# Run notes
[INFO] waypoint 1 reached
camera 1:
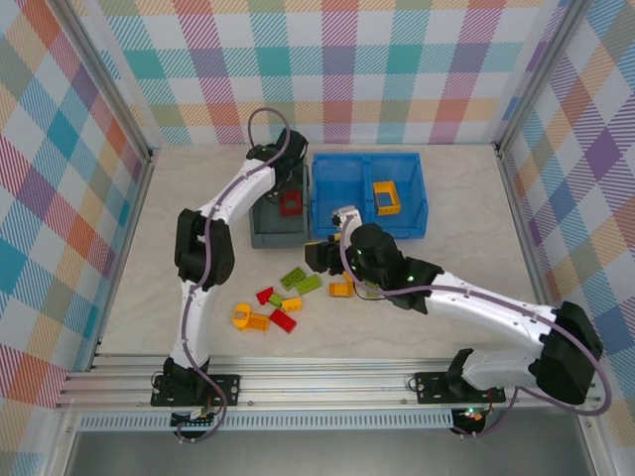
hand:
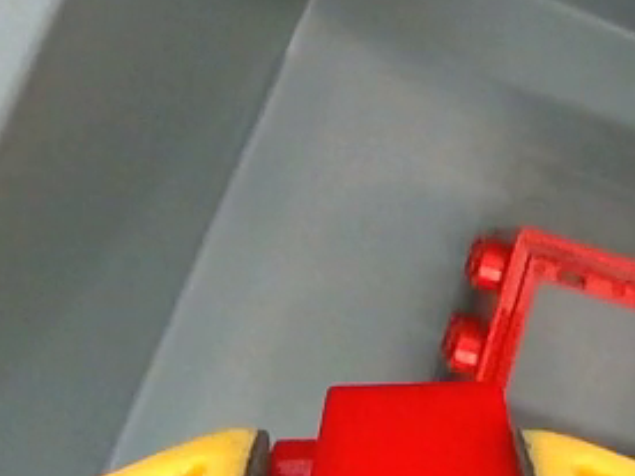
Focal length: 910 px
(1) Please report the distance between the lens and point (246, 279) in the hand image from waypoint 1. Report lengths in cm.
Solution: 19.8 cm.
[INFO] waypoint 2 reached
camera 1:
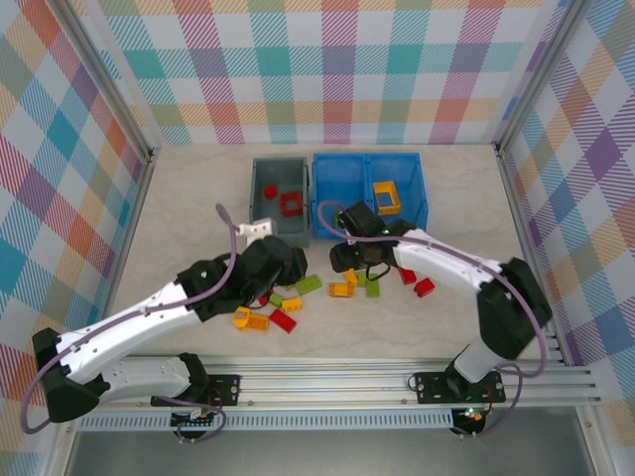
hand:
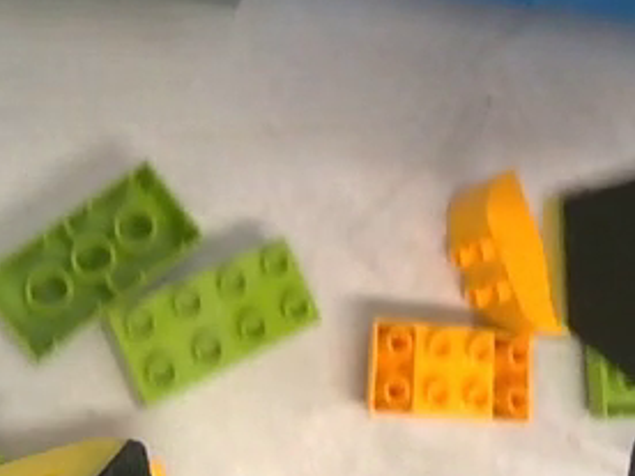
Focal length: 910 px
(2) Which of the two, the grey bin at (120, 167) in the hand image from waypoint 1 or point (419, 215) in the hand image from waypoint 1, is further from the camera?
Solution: Point (419, 215) in the hand image from waypoint 1.
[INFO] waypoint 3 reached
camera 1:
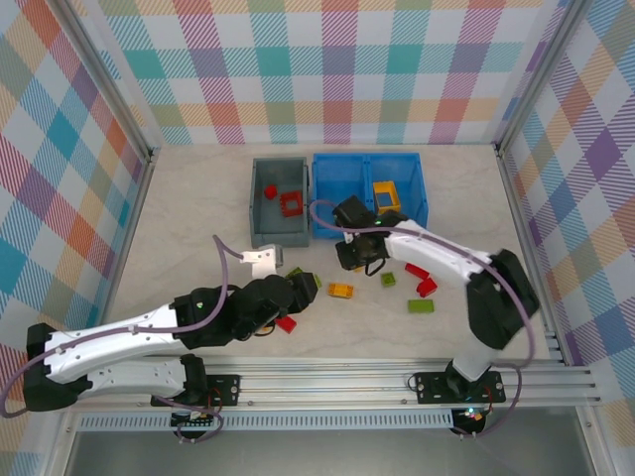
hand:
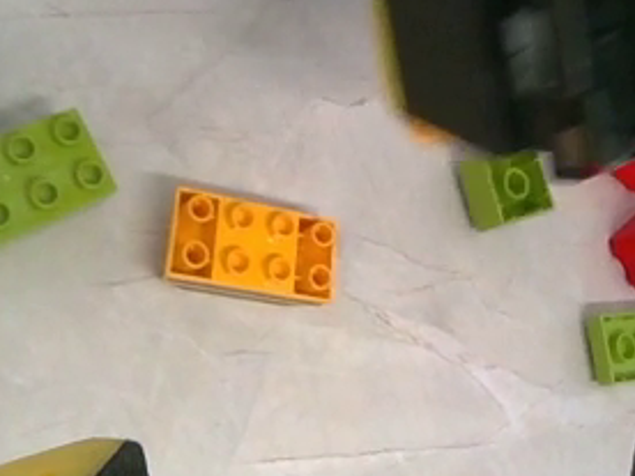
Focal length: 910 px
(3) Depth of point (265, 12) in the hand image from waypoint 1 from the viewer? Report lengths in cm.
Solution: 16.3 cm.
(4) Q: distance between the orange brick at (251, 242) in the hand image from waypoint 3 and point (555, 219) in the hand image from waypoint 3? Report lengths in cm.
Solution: 16.9 cm.
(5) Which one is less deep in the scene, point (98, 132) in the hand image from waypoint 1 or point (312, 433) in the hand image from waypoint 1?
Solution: Point (98, 132) in the hand image from waypoint 1.
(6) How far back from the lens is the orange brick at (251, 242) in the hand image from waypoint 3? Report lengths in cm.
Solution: 32.4 cm.
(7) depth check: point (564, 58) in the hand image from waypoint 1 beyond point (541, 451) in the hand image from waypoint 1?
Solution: Yes.
